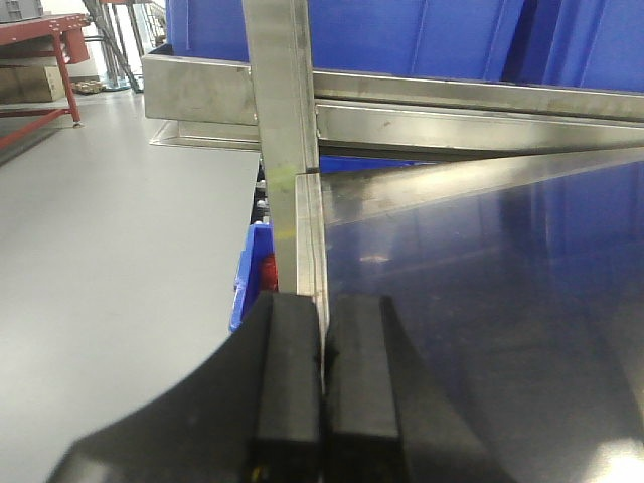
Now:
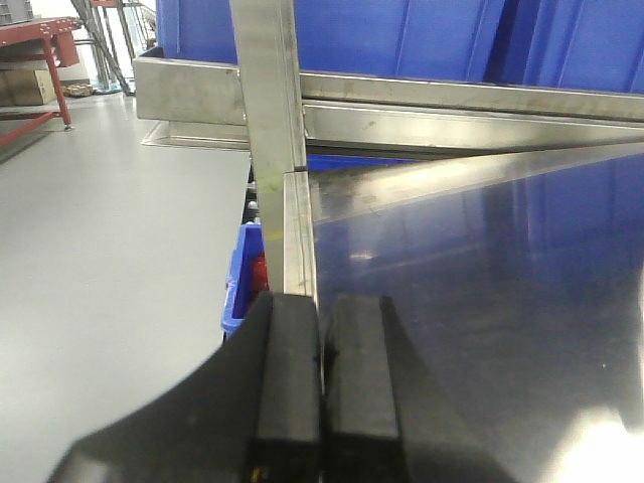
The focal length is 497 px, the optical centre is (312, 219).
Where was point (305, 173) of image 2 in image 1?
[317, 175]
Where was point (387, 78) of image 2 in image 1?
[403, 77]
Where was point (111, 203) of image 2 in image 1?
[119, 201]
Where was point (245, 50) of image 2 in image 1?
[256, 48]
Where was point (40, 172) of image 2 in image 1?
[49, 169]
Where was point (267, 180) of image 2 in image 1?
[277, 181]
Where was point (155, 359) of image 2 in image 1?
[161, 359]
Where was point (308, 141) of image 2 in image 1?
[321, 142]
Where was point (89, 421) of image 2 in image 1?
[94, 421]
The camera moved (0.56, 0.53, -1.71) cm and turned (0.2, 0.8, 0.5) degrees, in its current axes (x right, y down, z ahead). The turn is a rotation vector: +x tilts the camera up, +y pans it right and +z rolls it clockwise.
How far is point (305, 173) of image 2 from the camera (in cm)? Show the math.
In image 1: (317, 175)
Lens distortion: small
Corrected for the turn = (317, 175) rotated by (-0.2, -0.8, -0.5) degrees = (310, 177)
Shift in x = 310 - 305 = 5 px, too small to triangulate
Depth by eye: about 55.1 cm
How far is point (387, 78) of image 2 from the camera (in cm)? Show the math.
In image 1: (403, 77)
Lens distortion: small
Corrected for the turn = (403, 77) rotated by (-0.2, -0.8, -0.5) degrees = (395, 78)
Shift in x = 395 - 387 = 8 px, too small to triangulate
Depth by eye: about 58.4 cm
